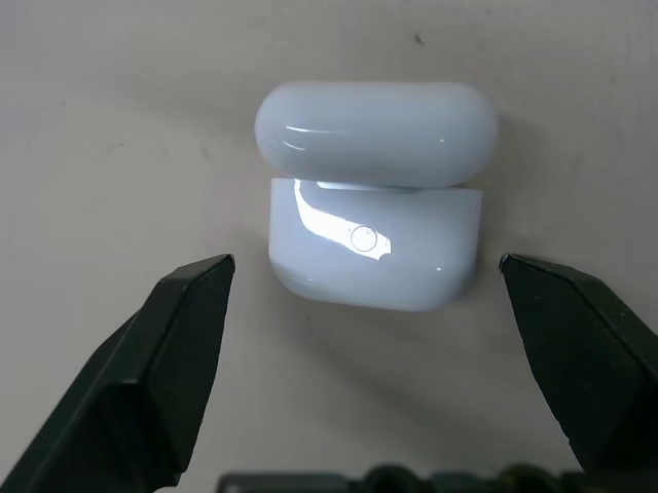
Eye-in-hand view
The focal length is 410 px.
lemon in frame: no
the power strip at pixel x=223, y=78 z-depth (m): not visible
